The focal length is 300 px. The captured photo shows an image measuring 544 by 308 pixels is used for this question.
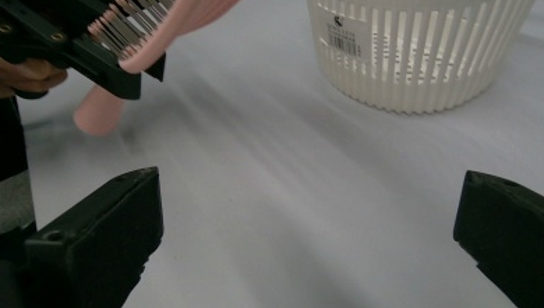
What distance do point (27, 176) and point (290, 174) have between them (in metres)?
0.256

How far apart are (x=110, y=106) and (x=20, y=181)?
0.150 meters

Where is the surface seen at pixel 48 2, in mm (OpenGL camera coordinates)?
(-144, 98, -196)

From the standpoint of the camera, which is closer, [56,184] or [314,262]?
[314,262]

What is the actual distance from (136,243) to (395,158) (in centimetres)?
17.8

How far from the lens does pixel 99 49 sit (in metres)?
0.169

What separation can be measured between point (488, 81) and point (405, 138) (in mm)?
73

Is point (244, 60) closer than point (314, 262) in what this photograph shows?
No

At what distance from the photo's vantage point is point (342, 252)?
175 mm

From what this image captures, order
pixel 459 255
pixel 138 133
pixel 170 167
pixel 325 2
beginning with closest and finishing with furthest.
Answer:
pixel 459 255 → pixel 325 2 → pixel 170 167 → pixel 138 133

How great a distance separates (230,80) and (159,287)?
0.202 meters

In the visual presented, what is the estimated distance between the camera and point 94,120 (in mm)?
226

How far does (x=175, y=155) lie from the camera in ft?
0.848

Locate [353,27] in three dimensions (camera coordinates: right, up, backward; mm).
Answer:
(52, 81, -192)

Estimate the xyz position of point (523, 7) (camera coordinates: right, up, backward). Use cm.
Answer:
(14.4, 8.4, -17.0)

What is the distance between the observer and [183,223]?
213 mm

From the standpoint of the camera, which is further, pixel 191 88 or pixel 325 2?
pixel 191 88

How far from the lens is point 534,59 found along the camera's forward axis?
0.774 ft

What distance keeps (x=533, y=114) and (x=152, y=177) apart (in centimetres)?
24.7

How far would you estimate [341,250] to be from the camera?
0.578 ft

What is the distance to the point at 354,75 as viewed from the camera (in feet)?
0.734

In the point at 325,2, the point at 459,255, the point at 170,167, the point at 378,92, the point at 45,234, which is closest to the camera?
the point at 45,234

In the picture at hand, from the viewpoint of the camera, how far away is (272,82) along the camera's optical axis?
29.1 centimetres
